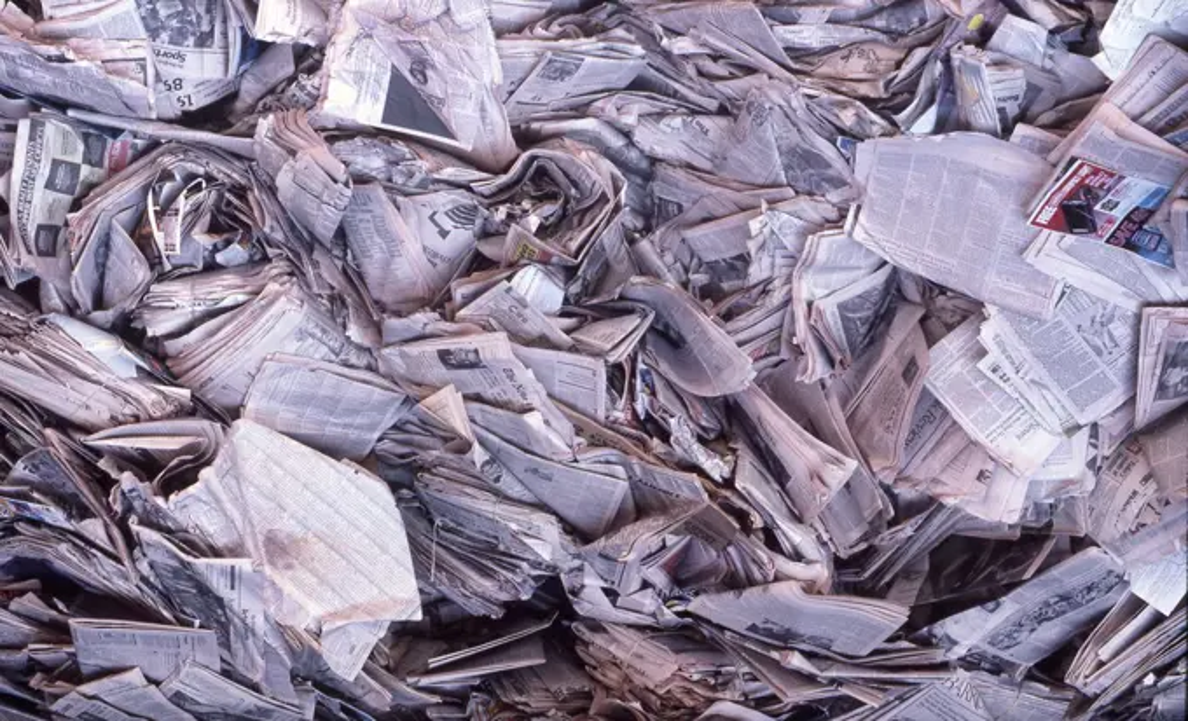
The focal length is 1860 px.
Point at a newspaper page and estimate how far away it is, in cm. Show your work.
Position in the image: (306, 528)
Edge pixels: (214, 463), (420, 610)
Size in pixels = √((420 − 214)² + (610 − 463)²) = 253 px
True size ≈ 55.6 cm
Depth = focal length × true size ÷ size in pixels = 1860 × 55.6 ÷ 253 = 408.8 cm
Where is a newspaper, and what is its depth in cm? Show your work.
Position in the image: (947, 231)
Edge pixels: (858, 149), (1057, 287)
Size in pixels = √((1057 − 858)² + (287 − 149)²) = 242 px
True size ≈ 50.6 cm
Depth = focal length × true size ÷ size in pixels = 1860 × 50.6 ÷ 242 = 388.9 cm
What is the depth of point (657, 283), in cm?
405.4
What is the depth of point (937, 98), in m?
3.906
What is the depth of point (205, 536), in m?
4.069
